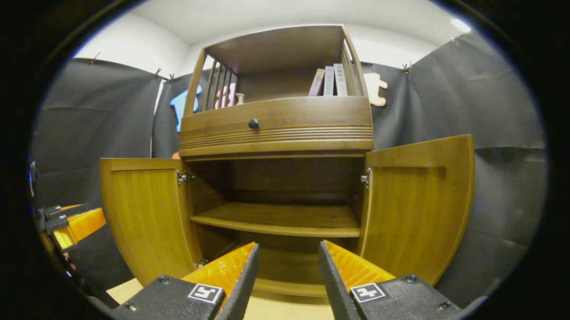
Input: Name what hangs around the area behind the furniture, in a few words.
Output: Dark curtains or sheets
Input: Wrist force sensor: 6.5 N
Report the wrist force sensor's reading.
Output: 6.5 N
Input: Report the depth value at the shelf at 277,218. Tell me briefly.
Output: Close to 561 millimetres.
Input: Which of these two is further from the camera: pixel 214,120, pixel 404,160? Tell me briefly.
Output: Pixel 214,120 is farther.
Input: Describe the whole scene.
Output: A brown wooden cabinet stands in front of dark hanging sheets, with its two lower doors wide open and the shelf inside looking empty. Above a closed drawer with a round knob, an open compartment holds several upright book-like items. Two gripper fingers with orange inner surfaces reach in from the bottom of the view.
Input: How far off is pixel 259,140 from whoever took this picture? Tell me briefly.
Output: Roughly 429 millimetres from the viewpoint.
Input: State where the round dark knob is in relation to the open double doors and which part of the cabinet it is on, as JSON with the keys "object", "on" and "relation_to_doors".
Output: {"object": "round dark knob", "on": "drawer front", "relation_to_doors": "above"}
